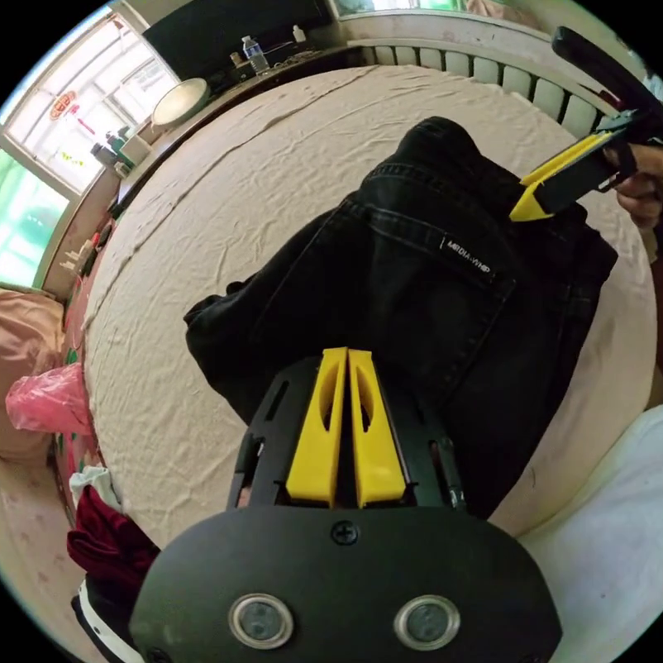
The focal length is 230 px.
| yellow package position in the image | Not in view |
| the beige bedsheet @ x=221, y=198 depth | 16.3 inches |
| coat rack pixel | Not in this picture |
